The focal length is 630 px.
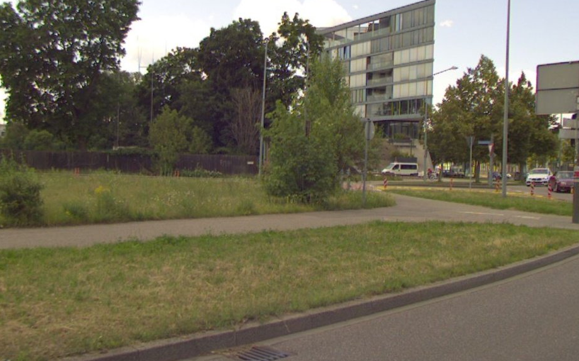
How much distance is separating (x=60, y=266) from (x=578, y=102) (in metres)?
16.3

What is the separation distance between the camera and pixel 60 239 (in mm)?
10422

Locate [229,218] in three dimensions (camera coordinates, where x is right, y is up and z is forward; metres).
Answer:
(-1.47, -0.88, 15.01)

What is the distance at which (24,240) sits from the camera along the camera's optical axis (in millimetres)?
10108

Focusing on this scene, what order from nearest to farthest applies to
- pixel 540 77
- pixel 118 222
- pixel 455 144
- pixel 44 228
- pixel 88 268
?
pixel 88 268, pixel 44 228, pixel 118 222, pixel 540 77, pixel 455 144

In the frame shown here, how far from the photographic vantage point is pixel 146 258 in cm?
894

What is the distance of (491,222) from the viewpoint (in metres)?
16.4

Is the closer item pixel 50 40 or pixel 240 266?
pixel 240 266

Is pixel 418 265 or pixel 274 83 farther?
pixel 274 83

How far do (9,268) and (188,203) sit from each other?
7712 mm

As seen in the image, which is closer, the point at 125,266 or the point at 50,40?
the point at 125,266

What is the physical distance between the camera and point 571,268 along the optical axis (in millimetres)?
10251

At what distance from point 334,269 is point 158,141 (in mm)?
52148

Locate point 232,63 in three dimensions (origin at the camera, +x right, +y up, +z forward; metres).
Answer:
(-5.63, 10.85, 59.97)

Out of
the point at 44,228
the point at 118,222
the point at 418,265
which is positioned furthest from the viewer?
the point at 118,222

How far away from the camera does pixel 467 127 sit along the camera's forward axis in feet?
204

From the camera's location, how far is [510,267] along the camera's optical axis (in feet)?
31.4

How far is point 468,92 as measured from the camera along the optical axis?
7116 centimetres

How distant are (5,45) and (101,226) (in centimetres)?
5303

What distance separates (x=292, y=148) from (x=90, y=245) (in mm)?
10612

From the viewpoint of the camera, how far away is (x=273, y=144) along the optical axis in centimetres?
1923

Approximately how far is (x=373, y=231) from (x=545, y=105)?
9.61m

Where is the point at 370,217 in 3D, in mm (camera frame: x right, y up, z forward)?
(2138, -939, 17066)
